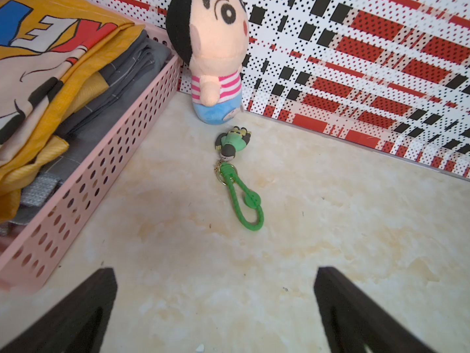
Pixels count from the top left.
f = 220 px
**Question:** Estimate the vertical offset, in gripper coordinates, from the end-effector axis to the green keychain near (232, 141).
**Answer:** down 0.042 m

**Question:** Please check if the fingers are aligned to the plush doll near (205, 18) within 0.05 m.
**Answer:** no

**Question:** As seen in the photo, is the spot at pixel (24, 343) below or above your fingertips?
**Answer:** below

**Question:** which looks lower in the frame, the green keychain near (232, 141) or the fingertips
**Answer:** the fingertips

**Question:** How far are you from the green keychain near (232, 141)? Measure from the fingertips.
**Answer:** ~0.235 m

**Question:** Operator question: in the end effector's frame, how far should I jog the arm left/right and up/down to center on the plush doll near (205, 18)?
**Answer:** left 0.010 m and up 0.102 m

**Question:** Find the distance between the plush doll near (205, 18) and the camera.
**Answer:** ~0.242 m

